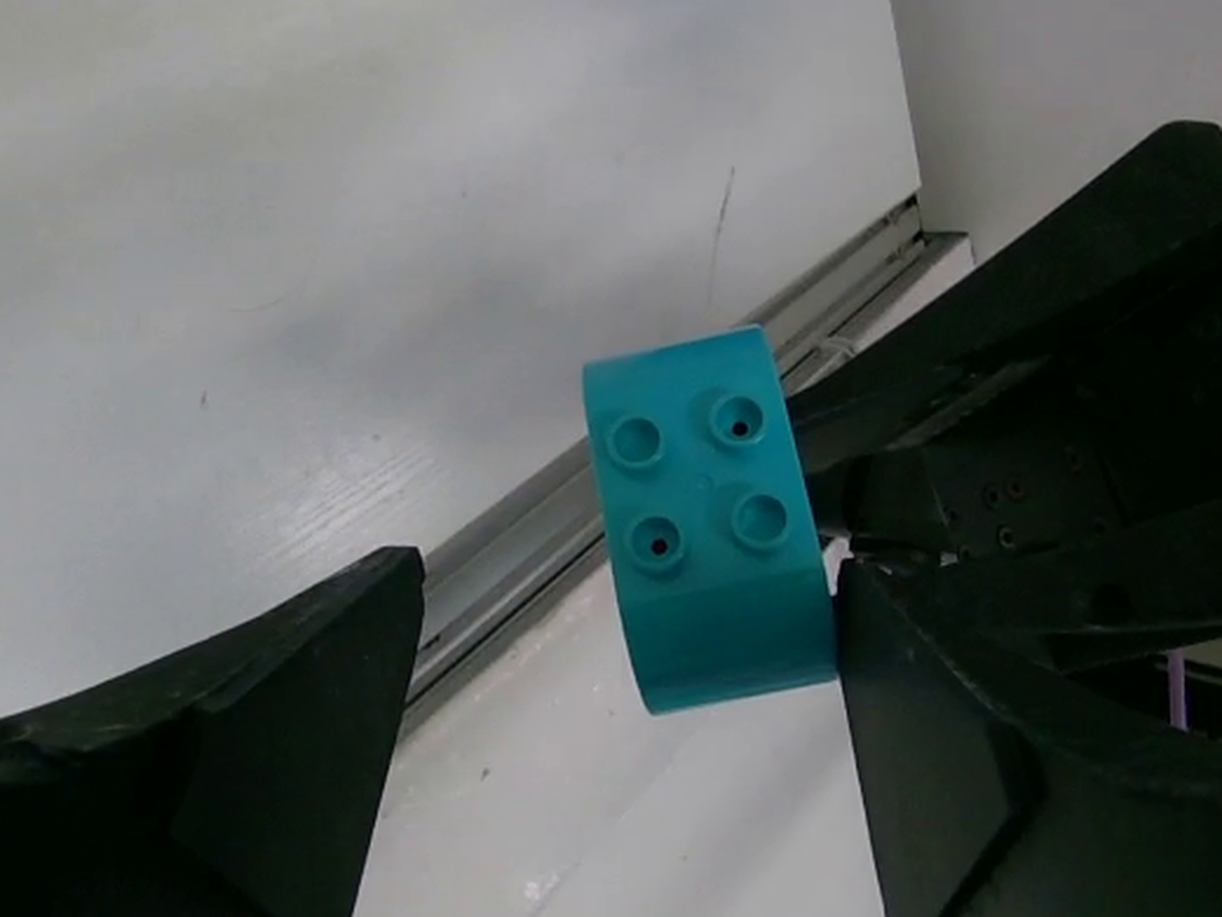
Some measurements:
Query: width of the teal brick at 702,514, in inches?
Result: 1.2 inches
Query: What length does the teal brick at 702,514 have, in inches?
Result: 2.2 inches
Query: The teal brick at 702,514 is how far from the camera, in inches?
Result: 5.5 inches
